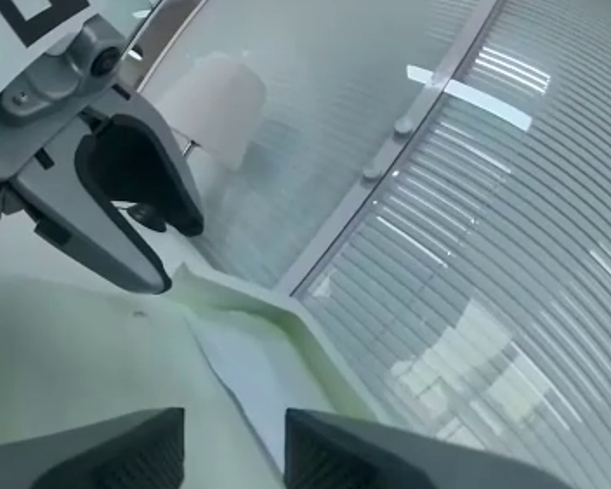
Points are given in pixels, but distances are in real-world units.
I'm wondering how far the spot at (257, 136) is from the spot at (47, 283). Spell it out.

fifty-two centimetres

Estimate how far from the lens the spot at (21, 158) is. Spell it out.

six centimetres

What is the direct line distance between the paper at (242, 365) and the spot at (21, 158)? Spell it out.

twenty-six centimetres

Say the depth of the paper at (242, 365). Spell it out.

twenty-five centimetres

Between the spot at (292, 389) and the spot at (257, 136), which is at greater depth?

the spot at (257, 136)

